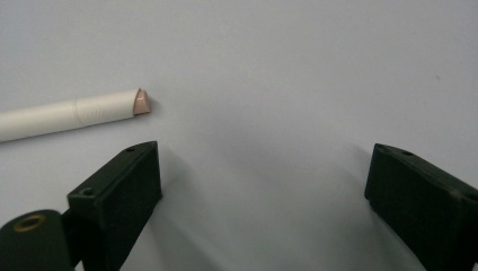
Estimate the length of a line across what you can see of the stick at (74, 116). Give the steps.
Actual span ≈ 1.2 cm
Endpoints: (71, 99), (76, 127)
Span in pixels = √((76 - 71)² + (127 - 99)²) = 28 px
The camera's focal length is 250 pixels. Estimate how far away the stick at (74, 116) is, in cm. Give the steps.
Distance from the camera = focal length · actual span / span in pixels = 250 · 1.2 / 28 = 10.7 cm
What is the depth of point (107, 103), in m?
0.11
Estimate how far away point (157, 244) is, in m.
0.09
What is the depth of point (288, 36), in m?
0.14
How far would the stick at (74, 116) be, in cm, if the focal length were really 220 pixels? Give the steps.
Distance from the camera = focal length · actual span / span in pixels = 220 · 1.2 / 28 = 9.4 cm
